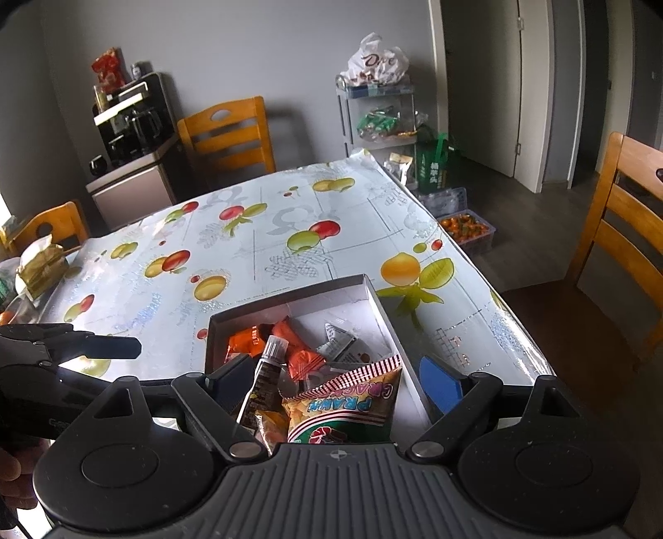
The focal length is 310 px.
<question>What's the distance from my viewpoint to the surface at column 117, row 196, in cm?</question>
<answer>106.5</answer>
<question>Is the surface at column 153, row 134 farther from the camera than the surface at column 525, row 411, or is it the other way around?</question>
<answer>surface at column 153, row 134</answer>
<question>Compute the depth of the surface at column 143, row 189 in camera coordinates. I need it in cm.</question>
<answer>109.2</answer>
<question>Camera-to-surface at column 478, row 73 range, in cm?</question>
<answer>176.0</answer>
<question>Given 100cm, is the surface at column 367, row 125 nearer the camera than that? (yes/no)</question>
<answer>no</answer>
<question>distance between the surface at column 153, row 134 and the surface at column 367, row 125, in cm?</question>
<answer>102.1</answer>
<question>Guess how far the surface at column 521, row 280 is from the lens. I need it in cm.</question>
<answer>133.3</answer>
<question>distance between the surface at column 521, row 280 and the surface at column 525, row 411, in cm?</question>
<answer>153.4</answer>
